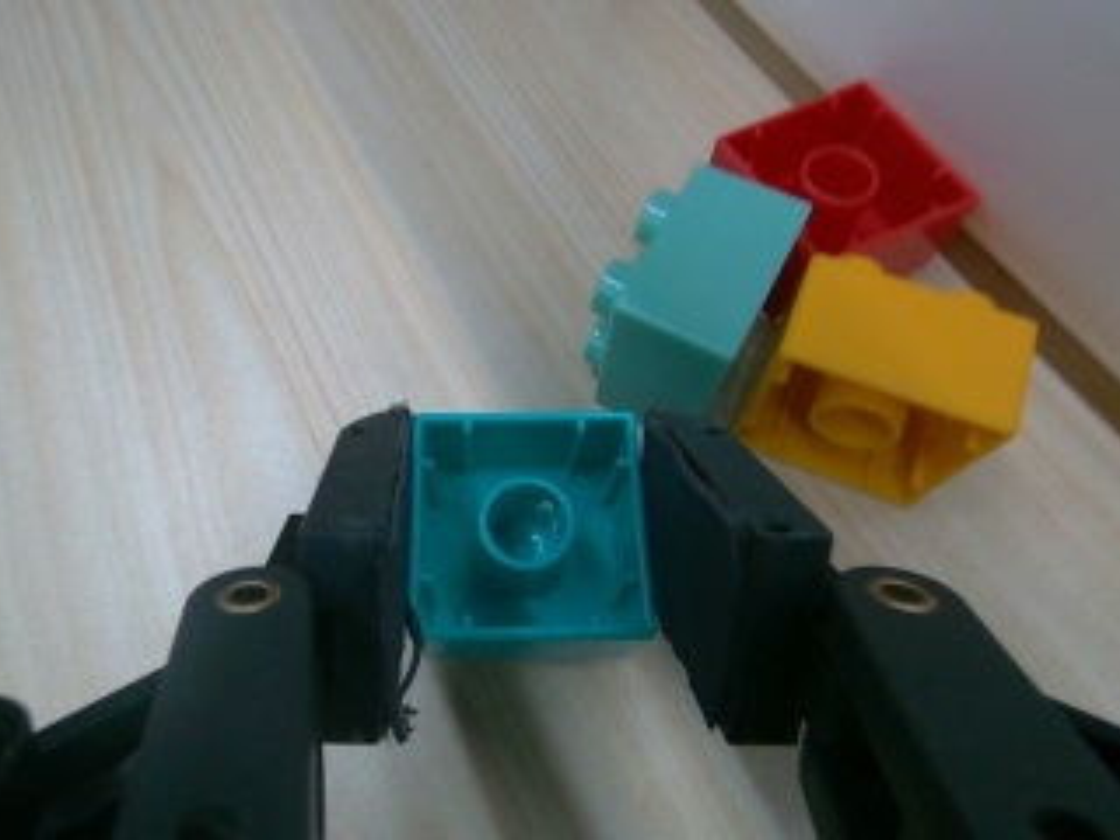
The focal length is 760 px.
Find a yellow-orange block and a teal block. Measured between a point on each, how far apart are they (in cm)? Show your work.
Yellow-orange block: at (887, 400), depth ≈ 10.8 cm
Teal block: at (677, 302), depth ≈ 11.0 cm
Gap in the image plane ≈ 3.3 cm
Depth gap = 11.0 - 10.8 = 0.2 cm
Straight-line distance = sqrt(gap in the image plane^2 + depth gap^2) = sqrt(3.3^2 + 0.2^2) = 3.3 cm
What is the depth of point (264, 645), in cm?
6.1
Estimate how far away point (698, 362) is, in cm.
11.0
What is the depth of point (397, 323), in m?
0.149
